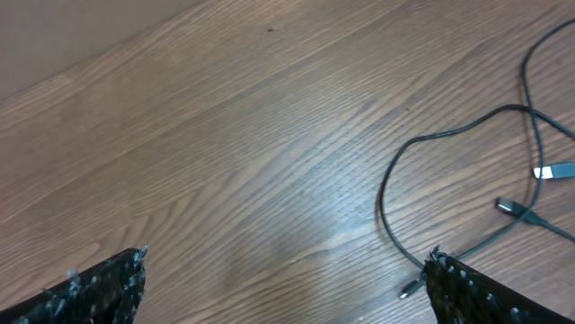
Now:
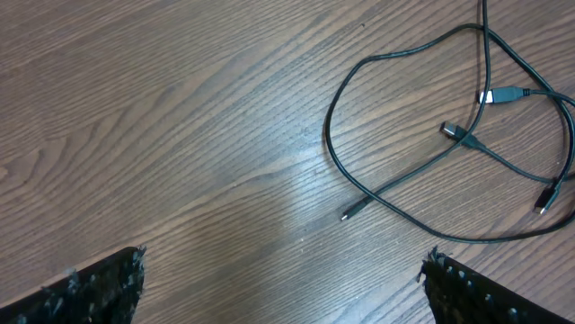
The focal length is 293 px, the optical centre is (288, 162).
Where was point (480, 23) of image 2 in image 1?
[522, 102]
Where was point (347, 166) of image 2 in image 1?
[403, 242]
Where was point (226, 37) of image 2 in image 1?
[284, 126]
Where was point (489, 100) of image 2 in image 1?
[547, 175]
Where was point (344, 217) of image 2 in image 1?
[403, 295]
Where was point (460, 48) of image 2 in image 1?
[505, 125]
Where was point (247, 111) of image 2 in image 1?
[304, 190]
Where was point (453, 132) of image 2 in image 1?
[509, 208]
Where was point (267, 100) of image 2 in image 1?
[322, 180]
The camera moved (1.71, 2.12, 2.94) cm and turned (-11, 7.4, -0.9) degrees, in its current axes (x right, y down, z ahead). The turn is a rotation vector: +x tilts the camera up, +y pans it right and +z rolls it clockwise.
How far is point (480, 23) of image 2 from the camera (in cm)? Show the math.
Same point in image 1: (522, 102)
Lens distortion: small
Without the rotation = (522, 102) rotated by (11, -7.4, 0.9) degrees = (477, 52)
Parallax in y = 52 - 23 = 29 px
Pixels from centre = 52 - 162 = -110 px
Depth = (focal length * move down - pixels from centre * move ahead) / parallax = (293 * 2.12 - (-110) * 2.94) / 29 = (621.16 - (-323.4)) / 29 = 944.56 / 29 = 32.6 cm
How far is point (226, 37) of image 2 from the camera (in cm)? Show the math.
Same point in image 1: (284, 126)
Lens distortion: small
Without the rotation = (284, 126) rotated by (11, -7.4, 0.9) degrees = (246, 66)
Parallax in y = 66 - 37 = 29 px
Pixels from centre = 66 - 162 = -96 px
Depth = (focal length * move down - pixels from centre * move ahead) / parallax = (293 * 2.12 - (-96) * 2.94) / 29 = (621.16 - (-282.24)) / 29 = 903.4 / 29 = 31.2 cm
